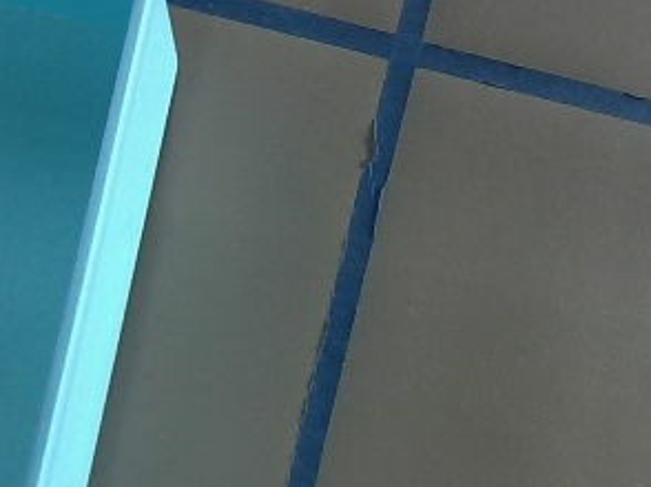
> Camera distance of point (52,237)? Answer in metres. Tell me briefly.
Point (52,237) appears at a camera distance of 0.381m.
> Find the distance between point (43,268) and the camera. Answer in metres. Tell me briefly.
The camera's distance to point (43,268) comes out to 0.380m.
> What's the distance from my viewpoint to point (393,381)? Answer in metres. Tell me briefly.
The distance between the lens and point (393,381) is 0.378m.
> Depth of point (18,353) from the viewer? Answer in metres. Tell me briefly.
The picture puts point (18,353) at a depth of 0.378m.
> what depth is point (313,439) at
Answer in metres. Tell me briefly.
From the lens, point (313,439) is about 0.376m away.
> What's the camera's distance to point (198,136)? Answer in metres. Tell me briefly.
The picture puts point (198,136) at a depth of 0.387m.
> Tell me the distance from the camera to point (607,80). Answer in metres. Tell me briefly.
From the viewpoint of this photo, point (607,80) is 0.388m away.
